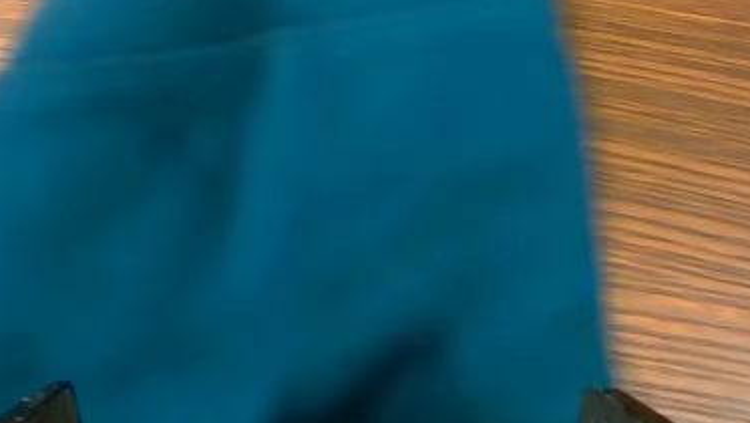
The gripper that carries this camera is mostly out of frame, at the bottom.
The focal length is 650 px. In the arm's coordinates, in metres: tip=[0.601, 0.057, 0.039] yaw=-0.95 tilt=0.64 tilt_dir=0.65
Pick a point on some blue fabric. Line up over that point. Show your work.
Blue fabric: at (262, 236)
Spot straight below the gripper: (348, 386)
Offset right in the image ≈ -0.020 m
Offset up in the image ≈ 0.033 m
Image right, in the arm's axes = (cos(yaw), sin(yaw)) = (cos(-0.95), sin(-0.95)) = (0.582, -0.813)
Image up, in the arm's axes = (-sin(yaw), cos(yaw)) = (0.813, 0.582)
Move = offset right × image right + offset up × image up = -0.020 × (0.582, -0.813) + 0.033 × (0.813, 0.582) = (0.015, 0.035) m
Goal = tip + move = (0.601, 0.057) + (0.015, 0.035) = (0.616, 0.092) m
Length of the move = √(0.015² + 0.035²) = 0.038 m
Lined up to begin with (within 0.02 m)? 0.038 ≥ 0.02, so no
